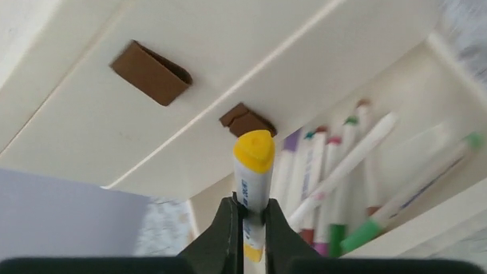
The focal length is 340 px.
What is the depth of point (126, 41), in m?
0.158
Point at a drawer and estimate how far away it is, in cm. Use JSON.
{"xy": [424, 89], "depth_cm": 27.8}
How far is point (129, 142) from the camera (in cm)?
22.2
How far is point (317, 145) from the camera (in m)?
0.312
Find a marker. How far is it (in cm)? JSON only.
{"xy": [459, 154], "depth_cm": 24.1}
